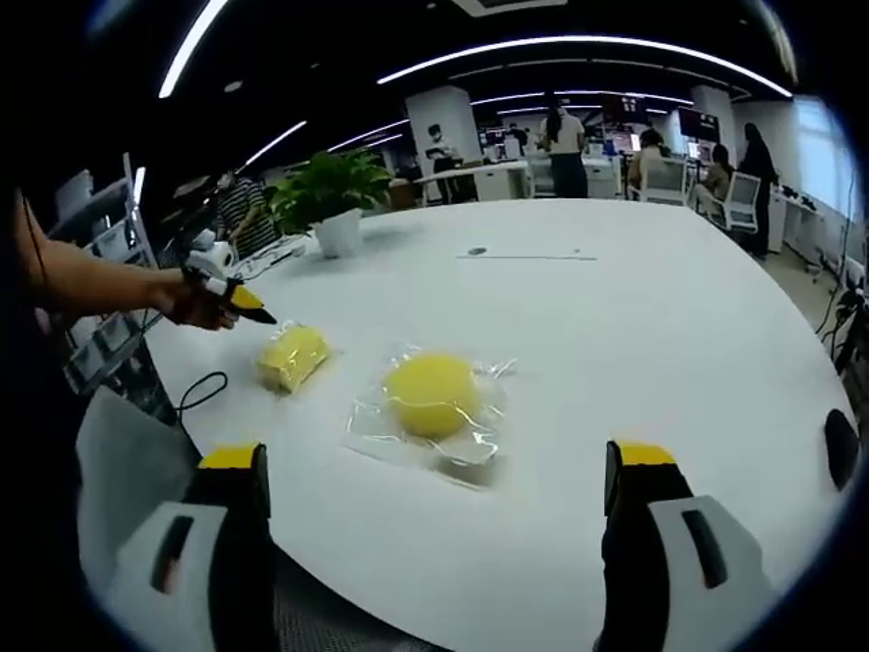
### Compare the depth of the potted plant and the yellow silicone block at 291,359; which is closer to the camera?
yellow silicone block

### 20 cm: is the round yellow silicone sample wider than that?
no

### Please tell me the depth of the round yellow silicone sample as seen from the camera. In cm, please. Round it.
24

